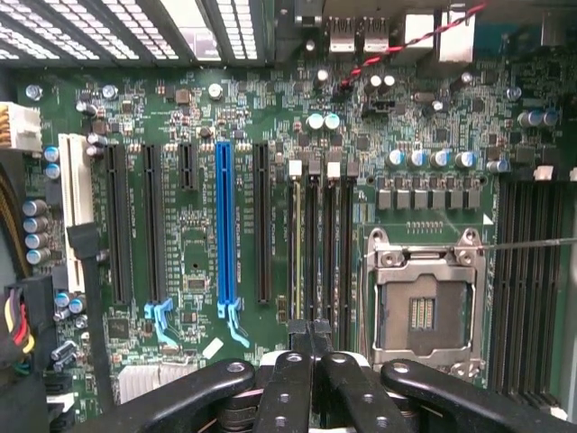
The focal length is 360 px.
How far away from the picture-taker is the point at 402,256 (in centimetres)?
21.0

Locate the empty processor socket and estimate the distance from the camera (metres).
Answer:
(422, 310), 0.213 metres

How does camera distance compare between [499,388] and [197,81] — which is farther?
[499,388]

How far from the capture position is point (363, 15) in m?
0.177

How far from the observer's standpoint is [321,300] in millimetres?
211

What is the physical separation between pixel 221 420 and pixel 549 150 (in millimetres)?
224

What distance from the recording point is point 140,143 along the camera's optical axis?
0.660 feet

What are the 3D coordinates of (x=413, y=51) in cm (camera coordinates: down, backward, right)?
(-8.5, -17.7, 6.3)

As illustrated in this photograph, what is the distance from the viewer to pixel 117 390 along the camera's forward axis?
215mm

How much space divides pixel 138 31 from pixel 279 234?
0.122 meters

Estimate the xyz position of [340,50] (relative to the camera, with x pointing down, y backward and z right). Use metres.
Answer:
(-0.088, -0.183, 0.027)

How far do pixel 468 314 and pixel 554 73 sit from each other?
15.0cm

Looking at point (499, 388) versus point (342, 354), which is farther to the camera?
point (499, 388)

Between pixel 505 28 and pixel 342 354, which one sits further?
pixel 505 28

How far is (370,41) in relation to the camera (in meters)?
0.183

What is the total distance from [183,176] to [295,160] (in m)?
0.063

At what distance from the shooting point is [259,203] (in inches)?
7.95

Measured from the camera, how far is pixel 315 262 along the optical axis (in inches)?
8.22
